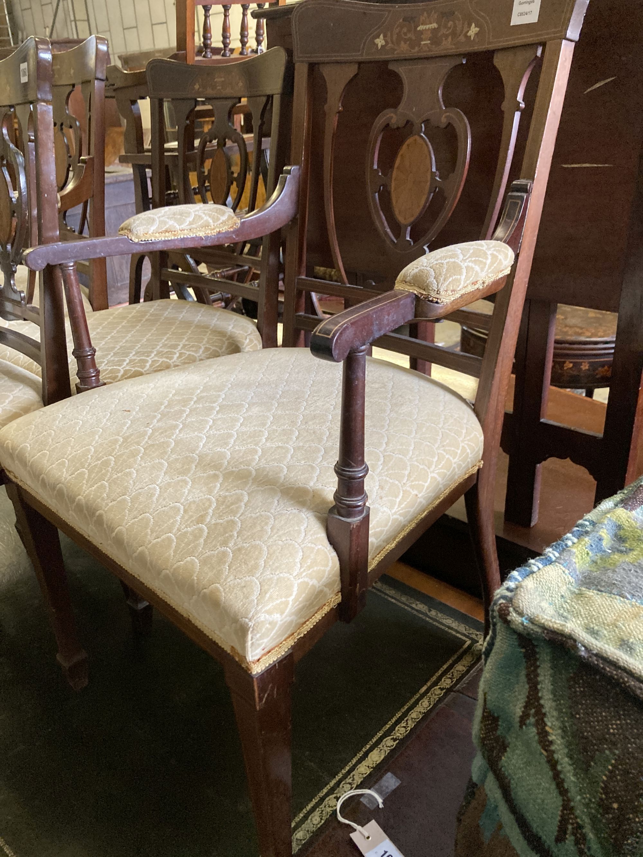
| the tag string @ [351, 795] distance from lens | 80 cm |
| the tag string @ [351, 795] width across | 4 cm |
